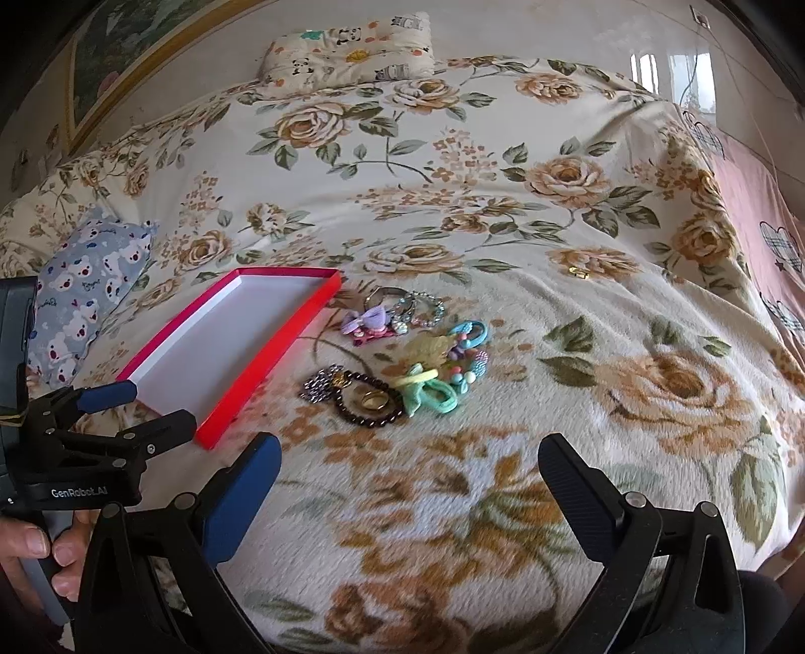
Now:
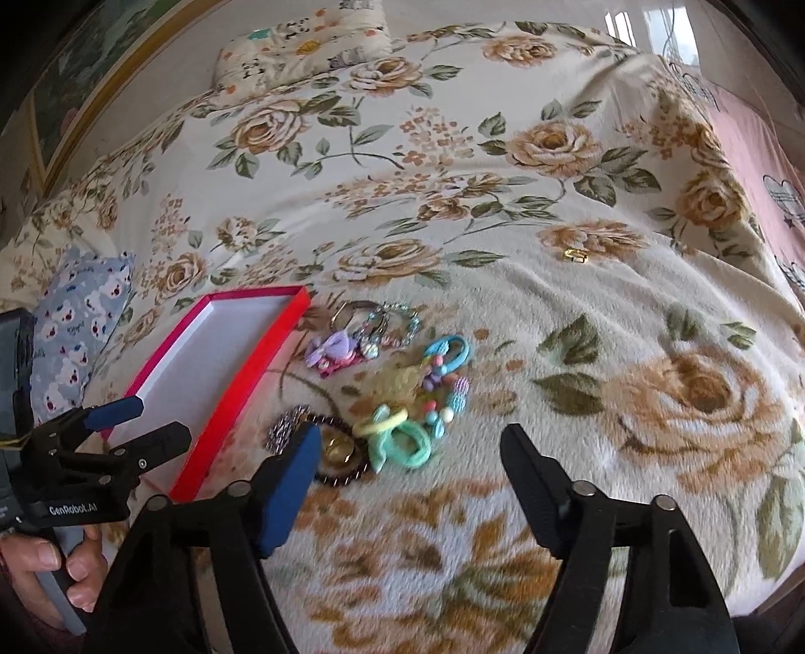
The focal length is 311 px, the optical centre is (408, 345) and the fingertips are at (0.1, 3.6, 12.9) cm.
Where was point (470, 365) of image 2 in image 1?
[489, 344]
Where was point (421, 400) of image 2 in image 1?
[447, 367]
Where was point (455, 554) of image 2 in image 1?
[480, 481]
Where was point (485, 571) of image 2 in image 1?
[505, 495]
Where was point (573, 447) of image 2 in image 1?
[572, 408]
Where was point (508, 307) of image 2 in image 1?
[520, 305]
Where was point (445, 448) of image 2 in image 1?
[468, 401]
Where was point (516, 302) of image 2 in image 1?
[526, 302]
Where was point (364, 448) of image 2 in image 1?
[398, 399]
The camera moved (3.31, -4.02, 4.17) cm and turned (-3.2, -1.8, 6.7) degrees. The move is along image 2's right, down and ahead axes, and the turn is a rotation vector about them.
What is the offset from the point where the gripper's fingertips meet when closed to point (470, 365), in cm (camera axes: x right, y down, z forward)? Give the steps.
Same point in image 1: (489, 344)
Lens distortion: small
With the camera's turn undone = (489, 344) rotated by (3.2, 1.8, -6.7) degrees = (498, 316)
Shift in y = 316 - 365 = -49 px
Pixels from centre = 316 - 345 = -29 px
Depth = (focal length * move down - pixels from centre * move ahead) / shift = (311 * (-4.02) - (-29) * 4.17) / (-49) = (-1250.22 - (-120.93)) / (-49) = -1129.29 / (-49) = 23.0 cm
Right of the camera = (x - centre x) * depth / focal length = (470 - 408) * 23.0 / 311 = 4.6 cm
Down from the camera = (y - centre y) * depth / focal length = (365 - 345) * 23.0 / 311 = 1.5 cm
From the fingertips = (right, down, depth) - fingertips = (4.6, 1.5, 23.0) - (0.1, 3.6, 12.9) = (4.5, -2.1, 10.1) cm
If I closed now, would that point be between the fingertips? no
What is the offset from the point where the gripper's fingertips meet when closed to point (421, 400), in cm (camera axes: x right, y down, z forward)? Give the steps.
Same point in image 1: (447, 367)
Lens distortion: small
With the camera's turn undone = (447, 367) rotated by (3.2, 1.8, -6.7) degrees = (458, 344)
Shift in y = 344 - 400 = -56 px
Pixels from centre = 344 - 345 = -1 px
Depth = (focal length * move down - pixels from centre * move ahead) / shift = (311 * (-4.02) - (-1) * 4.17) / (-56) = (-1250.22 - (-4.17)) / (-56) = -1246.05 / (-56) = 22.3 cm
Right of the camera = (x - centre x) * depth / focal length = (421 - 408) * 22.3 / 311 = 0.9 cm
Down from the camera = (y - centre y) * depth / focal length = (400 - 345) * 22.3 / 311 = 3.9 cm
From the fingertips = (right, down, depth) - fingertips = (0.9, 3.9, 22.3) - (0.1, 3.6, 12.9) = (0.8, 0.3, 9.4) cm
If I closed now, would that point be between the fingertips? no
